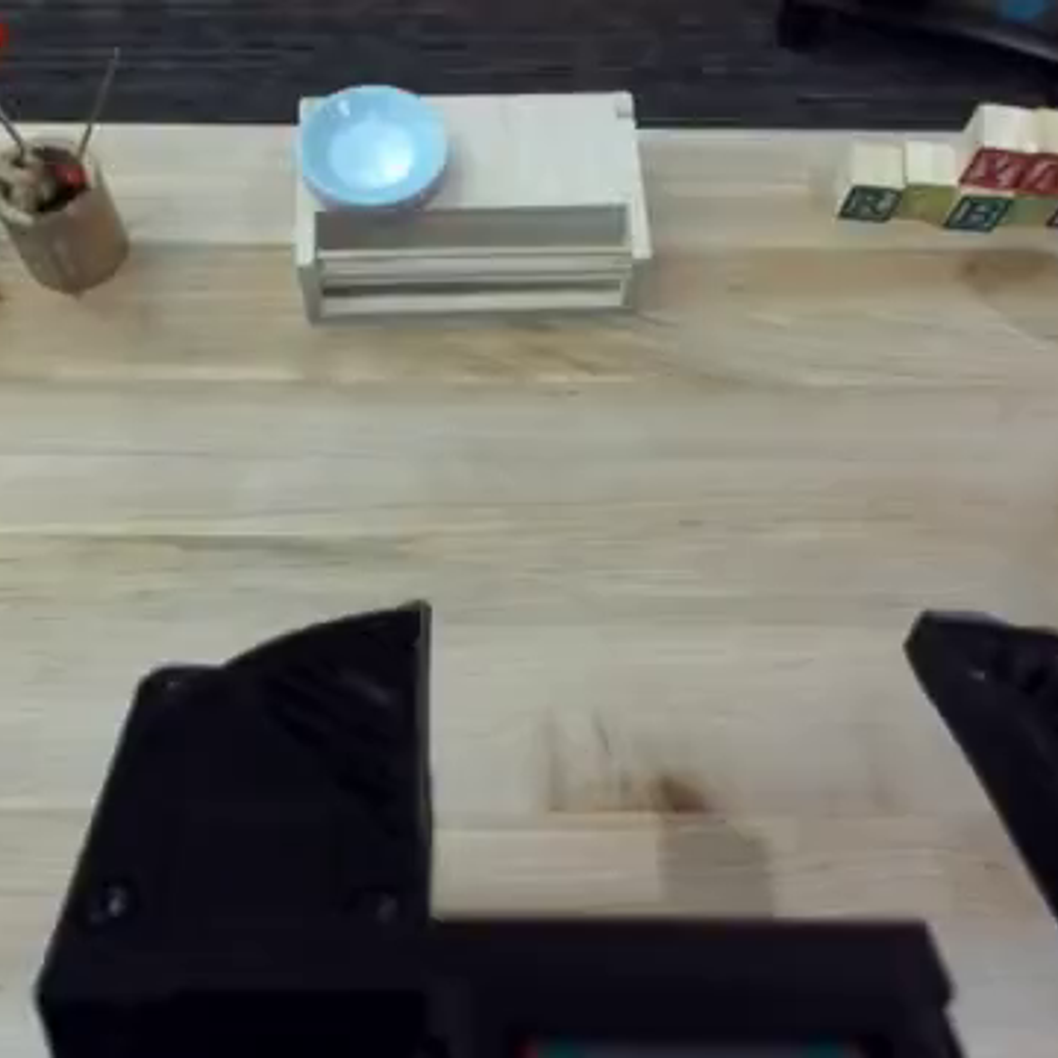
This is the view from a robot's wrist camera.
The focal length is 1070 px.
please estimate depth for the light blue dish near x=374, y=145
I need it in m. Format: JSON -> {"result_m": 0.569}
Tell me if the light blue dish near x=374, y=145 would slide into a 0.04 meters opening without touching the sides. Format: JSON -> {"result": false}
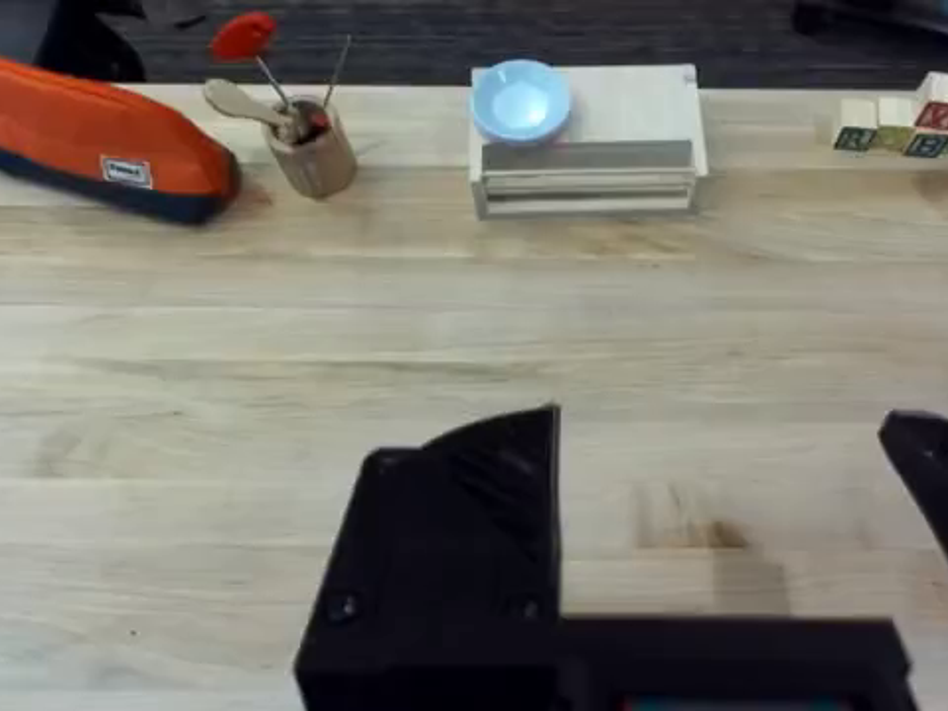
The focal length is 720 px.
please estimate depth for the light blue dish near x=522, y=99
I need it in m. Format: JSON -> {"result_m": 0.570}
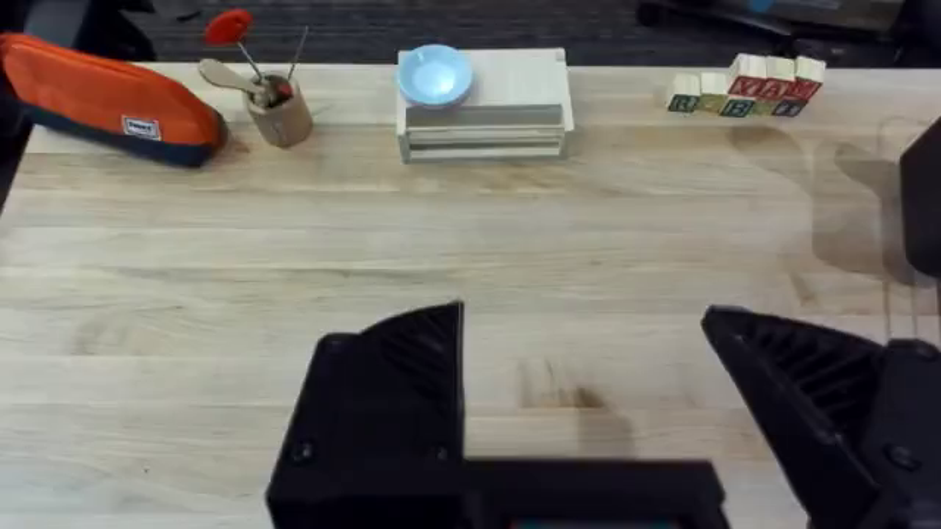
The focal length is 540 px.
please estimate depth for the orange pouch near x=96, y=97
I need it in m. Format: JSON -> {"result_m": 0.553}
